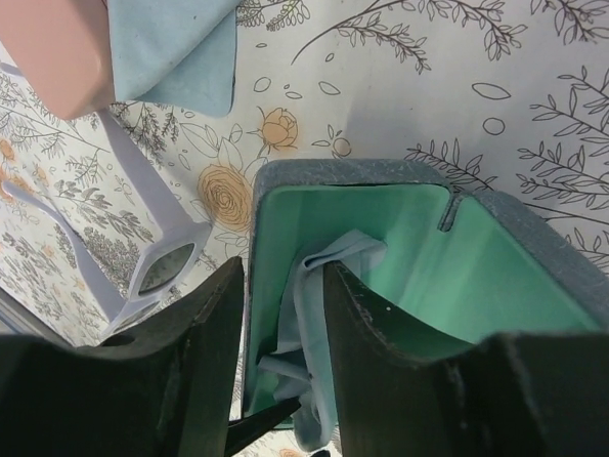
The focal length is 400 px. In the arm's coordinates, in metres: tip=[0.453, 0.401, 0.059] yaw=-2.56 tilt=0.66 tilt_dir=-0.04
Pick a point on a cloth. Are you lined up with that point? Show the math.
Cloth: at (171, 13)
Where the gripper would land if lowered straight down: (280, 267)
Error right in the picture ~ -0.067 m
Error up in the picture ~ 0.084 m
Picture right, in the arm's axes = (cos(yaw), sin(yaw)) = (cos(-2.56), sin(-2.56)) = (-0.836, -0.549)
Picture up, in the arm's axes = (-sin(yaw), cos(yaw)) = (0.549, -0.836)
Move = error right * picture right + error up * picture up = -0.067 * (-0.836, -0.549) + 0.084 * (0.549, -0.836) = (0.102, -0.033) m
Goal = tip + move = (0.453, 0.401) + (0.102, -0.033) = (0.555, 0.368) m
Length of the move = sqrt(0.102**2 + (-0.033)**2) = 0.107 m
Lined up (within 0.02 m)? 0.107 >= 0.02, so no
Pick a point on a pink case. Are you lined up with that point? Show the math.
Pink case: at (46, 11)
Where the gripper would land if lowered straight down: (280, 267)
Error right in the picture ~ -0.123 m
Error up in the picture ~ 0.084 m
Picture right, in the arm's axes = (cos(yaw), sin(yaw)) = (cos(-2.56), sin(-2.56)) = (-0.836, -0.549)
Picture up, in the arm's axes = (-sin(yaw), cos(yaw)) = (0.549, -0.836)
Move = error right * picture right + error up * picture up = -0.123 * (-0.836, -0.549) + 0.084 * (0.549, -0.836) = (0.149, -0.003) m
Goal = tip + move = (0.453, 0.401) + (0.149, -0.003) = (0.602, 0.398) m
Length of the move = sqrt(0.149**2 + (-0.003)**2) = 0.149 m
Lined up (within 0.02 m)? 0.149 >= 0.02, so no
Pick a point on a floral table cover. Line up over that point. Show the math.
Floral table cover: at (464, 70)
Where the gripper would land if lowered straight down: (280, 267)
Error right in the picture ~ 0.044 m
Error up in the picture ~ 0.068 m
Picture right, in the arm's axes = (cos(yaw), sin(yaw)) = (cos(-2.56), sin(-2.56)) = (-0.836, -0.549)
Picture up, in the arm's axes = (-sin(yaw), cos(yaw)) = (0.549, -0.836)
Move = error right * picture right + error up * picture up = 0.044 * (-0.836, -0.549) + 0.068 * (0.549, -0.836) = (0.001, -0.081) m
Goal = tip + move = (0.453, 0.401) + (0.001, -0.081) = (0.454, 0.320) m
Length of the move = sqrt(0.001**2 + (-0.081)**2) = 0.081 m
Lined up before moving (within 0.02 m)? 0.081 >= 0.02, so no
